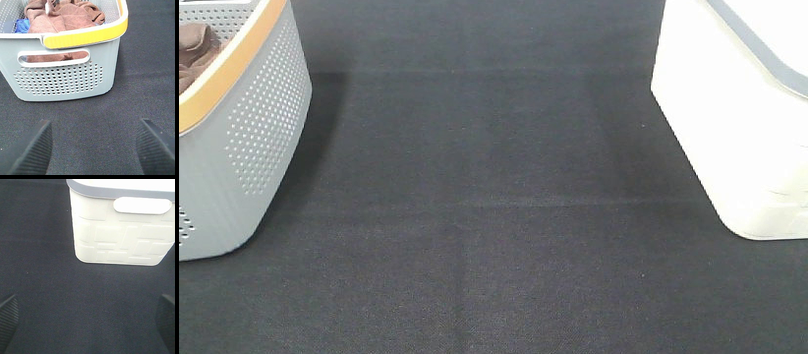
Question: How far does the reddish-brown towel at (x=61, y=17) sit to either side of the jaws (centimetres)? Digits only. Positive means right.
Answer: -7.8

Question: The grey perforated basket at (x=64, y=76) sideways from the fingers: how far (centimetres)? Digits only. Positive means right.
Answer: -5.3

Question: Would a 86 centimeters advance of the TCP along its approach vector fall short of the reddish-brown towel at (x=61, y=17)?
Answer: no

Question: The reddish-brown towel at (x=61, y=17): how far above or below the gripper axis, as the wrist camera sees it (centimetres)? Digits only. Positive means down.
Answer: -5.8

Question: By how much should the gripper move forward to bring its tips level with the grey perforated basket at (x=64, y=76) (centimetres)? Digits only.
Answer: 24.6

